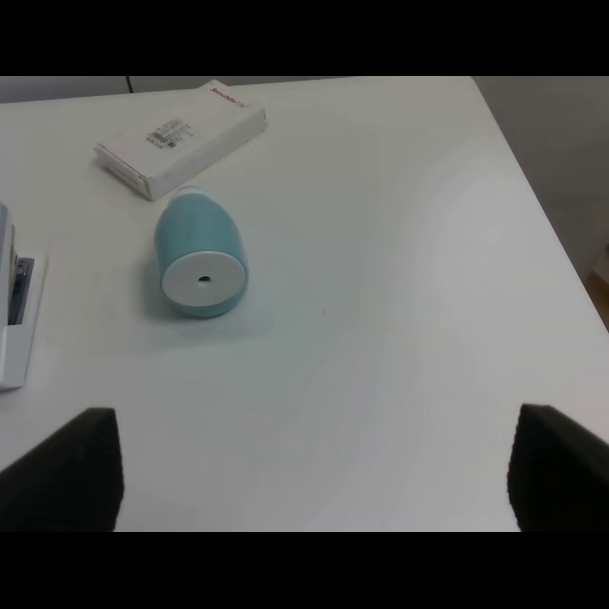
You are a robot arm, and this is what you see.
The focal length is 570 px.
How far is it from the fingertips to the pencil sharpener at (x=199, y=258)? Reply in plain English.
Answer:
Distance from the fingertips to the pencil sharpener at (x=199, y=258): 11.1 inches.
